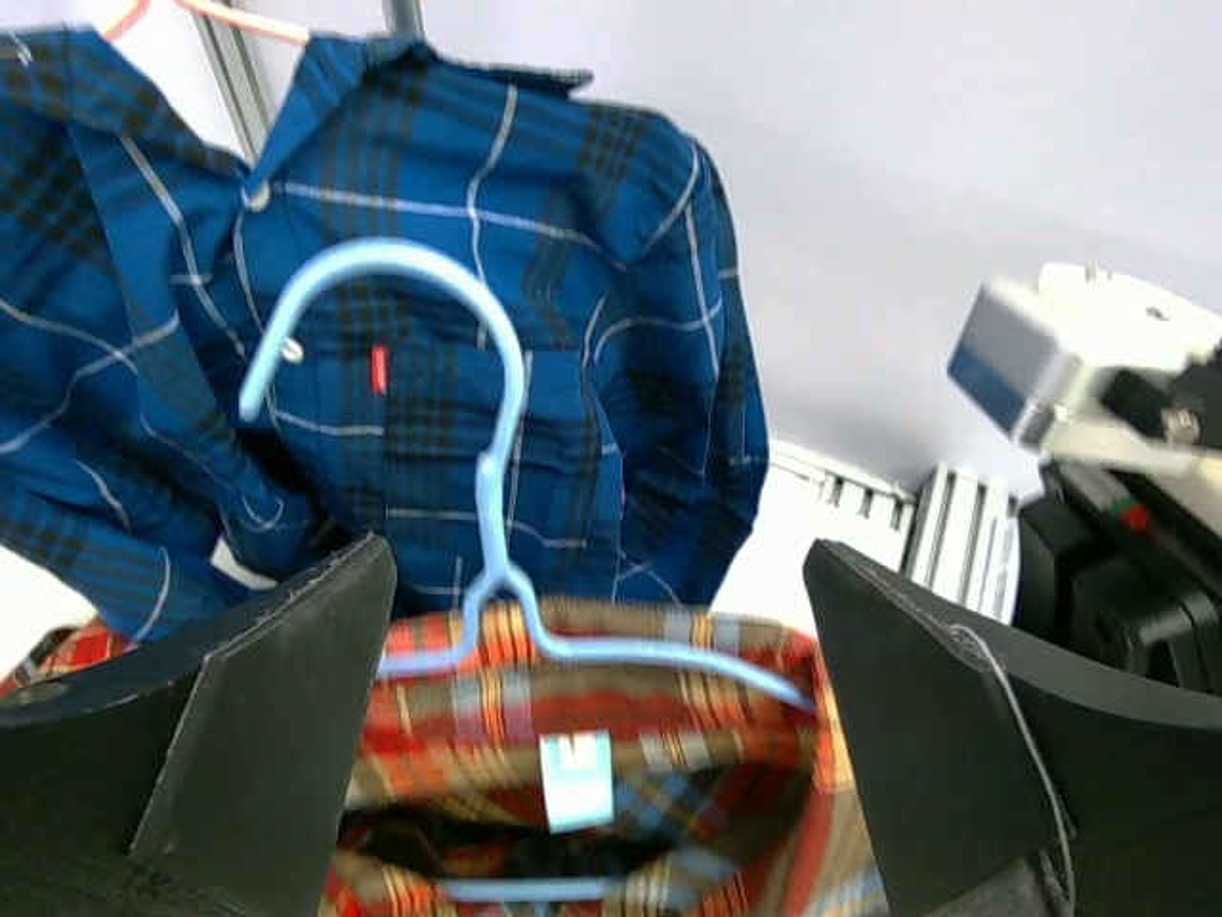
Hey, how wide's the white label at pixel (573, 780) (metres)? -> It's about 0.021 m across.
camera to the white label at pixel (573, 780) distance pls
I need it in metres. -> I'd estimate 0.231 m.
